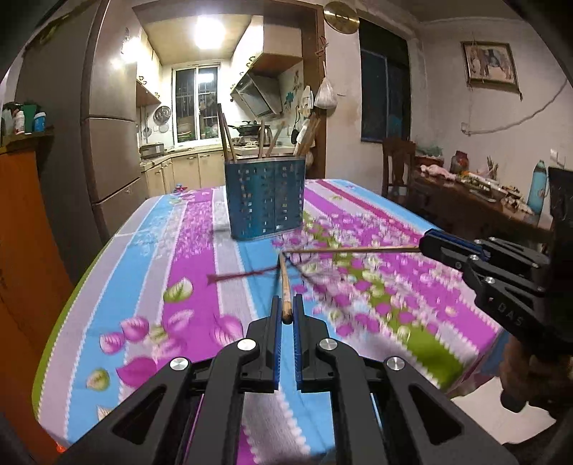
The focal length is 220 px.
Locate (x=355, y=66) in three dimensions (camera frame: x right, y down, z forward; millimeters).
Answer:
(577, -1482, 1326)

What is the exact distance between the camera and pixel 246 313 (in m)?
0.24

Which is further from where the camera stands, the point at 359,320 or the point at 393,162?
the point at 393,162

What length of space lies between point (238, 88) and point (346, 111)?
5.640 feet

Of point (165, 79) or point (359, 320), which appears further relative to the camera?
point (165, 79)

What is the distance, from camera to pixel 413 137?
6.420 feet

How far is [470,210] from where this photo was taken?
0.77 meters

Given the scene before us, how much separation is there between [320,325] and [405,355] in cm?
15.7

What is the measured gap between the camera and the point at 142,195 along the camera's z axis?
1.10m

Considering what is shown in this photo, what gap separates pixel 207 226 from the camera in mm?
450

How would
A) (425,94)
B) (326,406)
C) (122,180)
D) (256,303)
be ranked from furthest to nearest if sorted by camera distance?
(425,94)
(122,180)
(256,303)
(326,406)

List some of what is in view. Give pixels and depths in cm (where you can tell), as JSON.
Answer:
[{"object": "wooden chopstick", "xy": [285, 286]}, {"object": "cluttered side table", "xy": [480, 193]}, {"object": "wooden chair", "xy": [398, 168], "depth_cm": 186.7}, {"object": "flowered tablecloth", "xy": [150, 272], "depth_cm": 30.4}, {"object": "blue perforated utensil holder", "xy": [265, 200], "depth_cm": 37.7}]

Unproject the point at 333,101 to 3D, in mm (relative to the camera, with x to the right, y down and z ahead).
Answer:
(357, -1068, 1375)

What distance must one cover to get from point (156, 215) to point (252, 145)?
1773 millimetres

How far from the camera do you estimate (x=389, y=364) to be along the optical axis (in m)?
0.07

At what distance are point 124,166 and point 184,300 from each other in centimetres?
100.0

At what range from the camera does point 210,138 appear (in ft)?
10.49

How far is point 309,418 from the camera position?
135 millimetres
